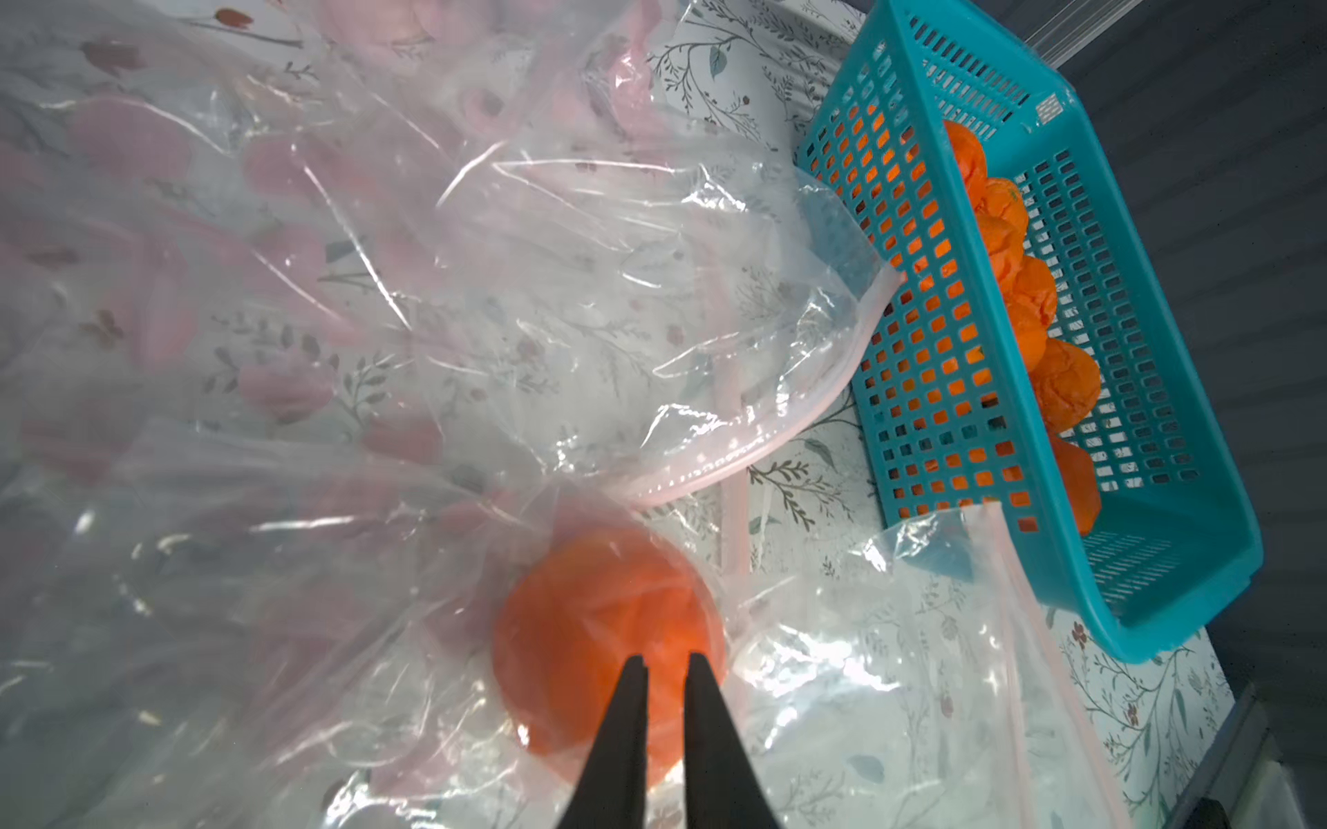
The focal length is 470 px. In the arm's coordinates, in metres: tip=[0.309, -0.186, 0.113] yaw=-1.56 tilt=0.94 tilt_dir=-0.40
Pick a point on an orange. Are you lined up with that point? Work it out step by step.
Orange: at (1066, 375)
Spot straight below the gripper: (592, 657)
Error right in the image ≈ 0.348 m
Error up in the image ≈ 0.155 m
Image right, in the arm's axes = (cos(yaw), sin(yaw)) = (cos(-1.56), sin(-1.56)) = (0.011, -1.000)
Image up, in the arm's axes = (-sin(yaw), cos(yaw)) = (1.000, 0.011)
Move = error right * image right + error up * image up = 0.348 * (0.011, -1.000) + 0.155 * (1.000, 0.011) = (0.159, -0.346) m
Target = tip + move = (0.309, -0.186) + (0.159, -0.346) = (0.468, -0.532) m
Length of the move = sqrt(0.159^2 + (-0.346)^2) = 0.381 m
Lined up (within 0.02 m)? 0.381 >= 0.02, so no
